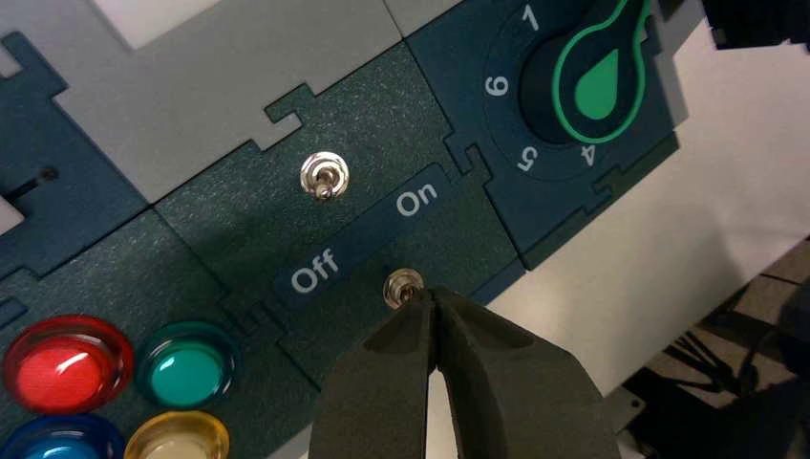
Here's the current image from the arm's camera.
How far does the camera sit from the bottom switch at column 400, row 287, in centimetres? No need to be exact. 16 centimetres
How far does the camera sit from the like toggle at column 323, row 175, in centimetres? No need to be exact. 14 centimetres
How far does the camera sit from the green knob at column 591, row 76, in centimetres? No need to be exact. 15 centimetres
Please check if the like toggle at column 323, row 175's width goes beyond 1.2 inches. no
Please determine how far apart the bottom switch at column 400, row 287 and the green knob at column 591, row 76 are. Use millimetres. 105 millimetres
